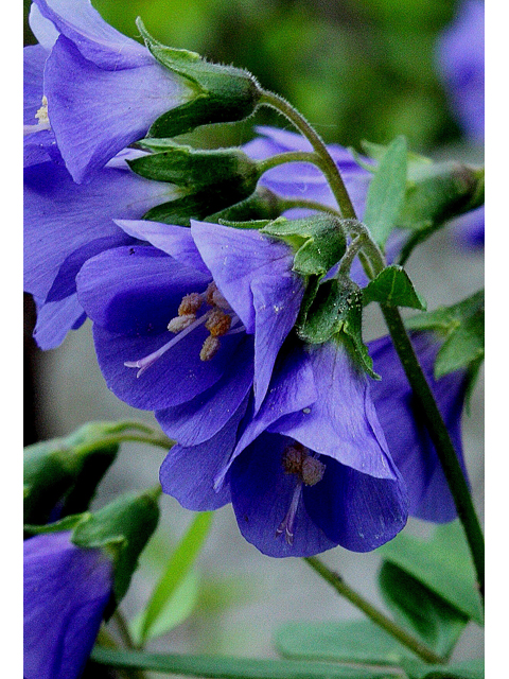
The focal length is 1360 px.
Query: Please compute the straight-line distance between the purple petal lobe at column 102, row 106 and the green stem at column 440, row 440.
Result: About 0.049 metres, straight-line.
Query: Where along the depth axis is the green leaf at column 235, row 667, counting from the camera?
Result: It's 0.155 metres away.
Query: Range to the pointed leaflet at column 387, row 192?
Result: Somewhere near 0.148 metres.
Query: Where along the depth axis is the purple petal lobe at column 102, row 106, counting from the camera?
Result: About 0.124 metres.
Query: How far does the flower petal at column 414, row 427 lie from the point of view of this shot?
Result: I'd estimate 0.146 metres.
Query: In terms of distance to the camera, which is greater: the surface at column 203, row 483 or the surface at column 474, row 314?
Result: The surface at column 474, row 314 sits farther back.
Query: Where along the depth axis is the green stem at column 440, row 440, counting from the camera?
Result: About 0.141 metres from the camera.
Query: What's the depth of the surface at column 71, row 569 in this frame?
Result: 0.149 metres, roughly.
